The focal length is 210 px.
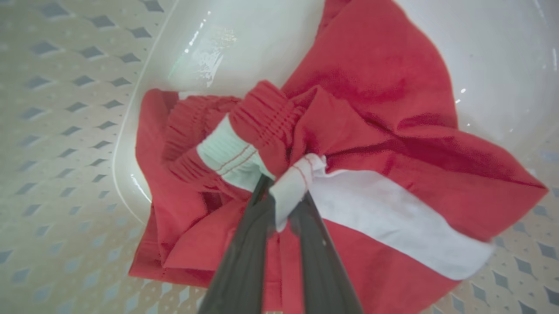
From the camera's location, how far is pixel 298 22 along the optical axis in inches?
5.20

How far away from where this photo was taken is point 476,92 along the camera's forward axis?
128mm

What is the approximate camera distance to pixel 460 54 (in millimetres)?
125

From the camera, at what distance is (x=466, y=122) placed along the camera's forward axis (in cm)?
13.8

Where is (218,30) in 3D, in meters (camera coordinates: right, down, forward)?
(-0.038, -0.085, 0.130)

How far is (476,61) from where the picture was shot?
0.120 m

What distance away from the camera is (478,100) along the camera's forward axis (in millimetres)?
128

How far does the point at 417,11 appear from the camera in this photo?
0.126 meters

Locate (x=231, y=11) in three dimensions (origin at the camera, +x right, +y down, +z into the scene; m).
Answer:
(-0.029, -0.094, 0.126)

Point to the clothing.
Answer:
[392,130]

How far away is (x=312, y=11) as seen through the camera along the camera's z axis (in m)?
0.134
